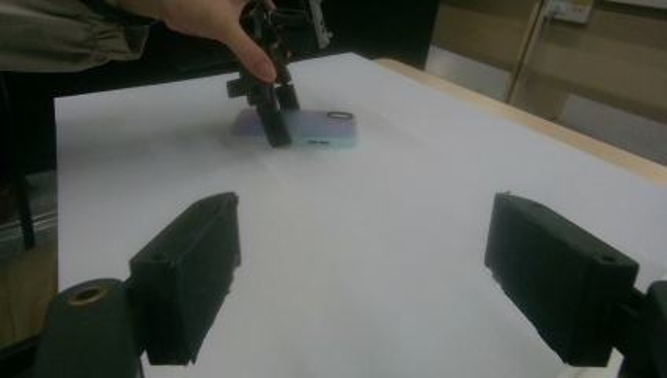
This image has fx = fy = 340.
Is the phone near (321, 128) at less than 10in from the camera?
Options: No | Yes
No
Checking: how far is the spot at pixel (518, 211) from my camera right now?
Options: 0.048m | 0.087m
0.087m
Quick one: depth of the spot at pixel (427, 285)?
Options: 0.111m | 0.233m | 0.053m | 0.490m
0.233m
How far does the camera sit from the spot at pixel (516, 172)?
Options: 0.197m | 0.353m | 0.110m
0.353m
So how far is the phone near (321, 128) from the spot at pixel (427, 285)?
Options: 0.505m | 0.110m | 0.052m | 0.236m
0.236m
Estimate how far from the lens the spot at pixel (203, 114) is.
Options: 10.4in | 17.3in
17.3in
